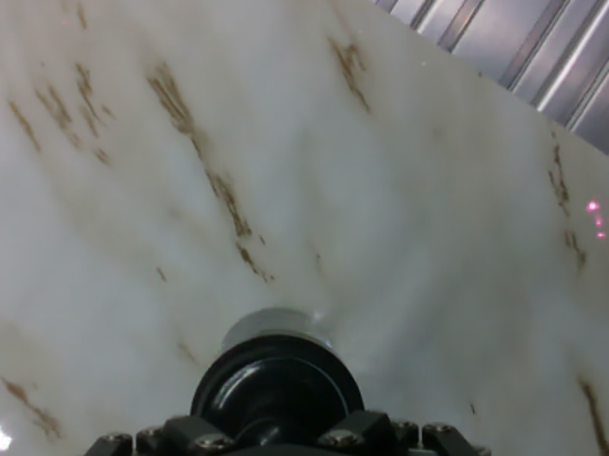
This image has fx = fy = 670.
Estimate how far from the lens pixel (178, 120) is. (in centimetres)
35.5

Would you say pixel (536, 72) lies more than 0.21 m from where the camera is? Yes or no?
Yes.

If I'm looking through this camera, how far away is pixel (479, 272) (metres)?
0.381

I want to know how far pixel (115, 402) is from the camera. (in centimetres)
37.0

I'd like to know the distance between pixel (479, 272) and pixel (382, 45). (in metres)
0.136

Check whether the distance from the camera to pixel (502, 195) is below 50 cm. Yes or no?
Yes.

